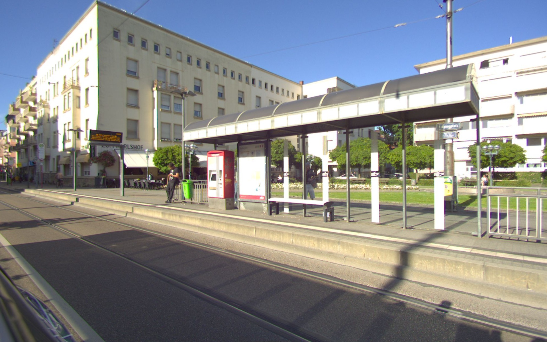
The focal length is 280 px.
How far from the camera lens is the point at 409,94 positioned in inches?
188

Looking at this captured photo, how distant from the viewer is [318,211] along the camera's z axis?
9235 mm

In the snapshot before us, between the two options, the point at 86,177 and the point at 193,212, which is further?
the point at 86,177

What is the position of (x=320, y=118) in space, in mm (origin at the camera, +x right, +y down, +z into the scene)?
(1079, -1034, 5934)

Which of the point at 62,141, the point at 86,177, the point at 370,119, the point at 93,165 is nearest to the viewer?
the point at 370,119

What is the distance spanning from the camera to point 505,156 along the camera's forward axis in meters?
26.3

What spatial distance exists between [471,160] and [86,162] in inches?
1980

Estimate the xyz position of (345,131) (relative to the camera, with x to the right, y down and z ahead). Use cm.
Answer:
(187, -93, 700)

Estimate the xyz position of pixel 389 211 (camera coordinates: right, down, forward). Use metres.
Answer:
(3.99, 1.33, 9.43)

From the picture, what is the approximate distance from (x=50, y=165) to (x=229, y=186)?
43.9 meters

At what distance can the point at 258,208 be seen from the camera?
8839 millimetres

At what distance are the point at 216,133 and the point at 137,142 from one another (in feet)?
89.4

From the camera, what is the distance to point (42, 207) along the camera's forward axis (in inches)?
532

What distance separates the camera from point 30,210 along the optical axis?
12.3 meters

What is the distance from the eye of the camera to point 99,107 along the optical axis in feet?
95.1

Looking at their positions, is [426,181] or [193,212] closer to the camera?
[193,212]

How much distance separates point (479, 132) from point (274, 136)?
498cm

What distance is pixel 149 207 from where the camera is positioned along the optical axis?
9.92 metres

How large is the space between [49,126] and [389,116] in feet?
163

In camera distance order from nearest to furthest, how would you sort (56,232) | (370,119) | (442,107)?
(442,107)
(370,119)
(56,232)

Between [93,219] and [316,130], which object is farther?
[93,219]

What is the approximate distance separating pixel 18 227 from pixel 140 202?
4.27 metres

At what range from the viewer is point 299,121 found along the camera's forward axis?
20.7ft
